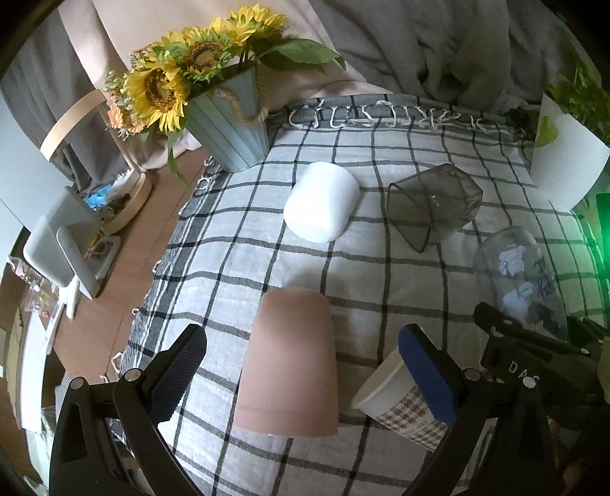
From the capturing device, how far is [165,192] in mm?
423

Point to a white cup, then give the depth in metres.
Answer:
(322,200), 0.214 metres

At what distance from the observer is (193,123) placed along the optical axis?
265 millimetres

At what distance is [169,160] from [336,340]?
0.967 ft

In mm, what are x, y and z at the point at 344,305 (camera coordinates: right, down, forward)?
(39, 42, 211)

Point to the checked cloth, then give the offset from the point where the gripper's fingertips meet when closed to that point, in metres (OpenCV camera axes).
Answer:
(229,267), offset (-0.085, -0.025, 0.133)

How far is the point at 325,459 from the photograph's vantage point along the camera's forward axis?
14.0cm

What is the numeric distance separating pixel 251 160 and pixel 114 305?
0.340 meters

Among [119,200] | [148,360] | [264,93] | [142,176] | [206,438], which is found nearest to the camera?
[206,438]

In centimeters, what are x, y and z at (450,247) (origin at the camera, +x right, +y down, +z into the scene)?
(15.7, -1.2, 21.3)

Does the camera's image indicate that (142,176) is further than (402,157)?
Yes

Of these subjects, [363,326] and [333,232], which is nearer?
[363,326]

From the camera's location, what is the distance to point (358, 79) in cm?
34.5

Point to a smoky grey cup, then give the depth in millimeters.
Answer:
[435,202], 190 millimeters

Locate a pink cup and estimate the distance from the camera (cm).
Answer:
(290, 363), 13.7 cm

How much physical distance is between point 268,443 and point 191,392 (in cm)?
9.7

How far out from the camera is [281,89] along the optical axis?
1.141 ft

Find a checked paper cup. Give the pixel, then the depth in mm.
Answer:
(400, 401), 107 mm

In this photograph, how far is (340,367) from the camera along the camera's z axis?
182mm

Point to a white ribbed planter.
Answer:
[568, 160]

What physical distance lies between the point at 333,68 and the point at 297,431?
495 mm

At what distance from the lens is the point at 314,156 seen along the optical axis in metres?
0.342

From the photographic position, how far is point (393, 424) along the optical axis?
0.364 feet
